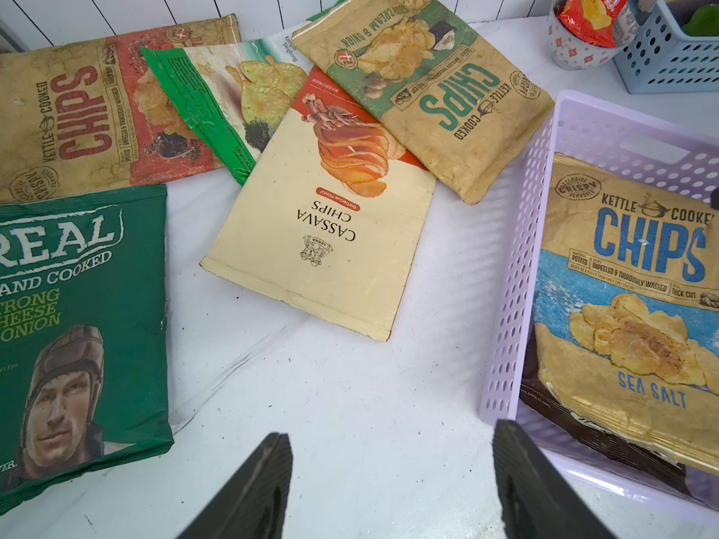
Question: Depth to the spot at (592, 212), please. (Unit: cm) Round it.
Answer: Somewhere near 31 cm.

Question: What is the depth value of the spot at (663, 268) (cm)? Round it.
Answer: Roughly 29 cm from the viewpoint.

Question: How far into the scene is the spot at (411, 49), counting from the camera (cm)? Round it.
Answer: About 38 cm.

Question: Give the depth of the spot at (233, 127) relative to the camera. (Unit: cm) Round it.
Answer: Roughly 35 cm.

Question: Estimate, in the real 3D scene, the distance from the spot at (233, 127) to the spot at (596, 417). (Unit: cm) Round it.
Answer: It comes to 44 cm.

